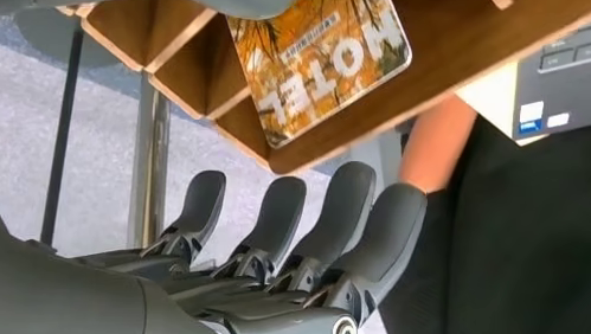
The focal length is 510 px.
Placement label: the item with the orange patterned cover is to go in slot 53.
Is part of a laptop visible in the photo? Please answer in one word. Yes
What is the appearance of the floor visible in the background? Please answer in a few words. Light grey and speckled
What is the distance between the camera and pixel (374, 62), in cm? 14.3 cm
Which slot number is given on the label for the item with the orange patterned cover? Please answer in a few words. Slot 53
Please verify whether the lens is less than 20 cm from the spot @ (323, 24). Reply YES or NO. YES
Quick one: pixel (269, 160) or pixel (328, 72), which is farther out from the camera? pixel (269, 160)
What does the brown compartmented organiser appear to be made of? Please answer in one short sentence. It appears to be made of wood.
What distance separates pixel (129, 15) from the camera, in cm? 17.6 cm
